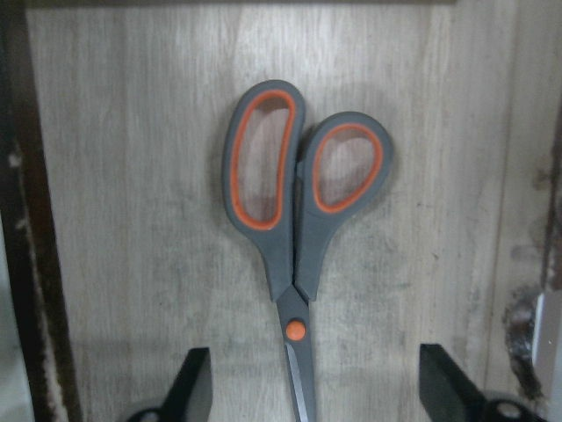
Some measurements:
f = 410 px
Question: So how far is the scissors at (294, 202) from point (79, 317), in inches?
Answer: Approx. 5.2 inches.

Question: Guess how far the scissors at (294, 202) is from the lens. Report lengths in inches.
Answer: Approx. 8.1 inches.

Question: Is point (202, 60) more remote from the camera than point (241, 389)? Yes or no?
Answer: No.

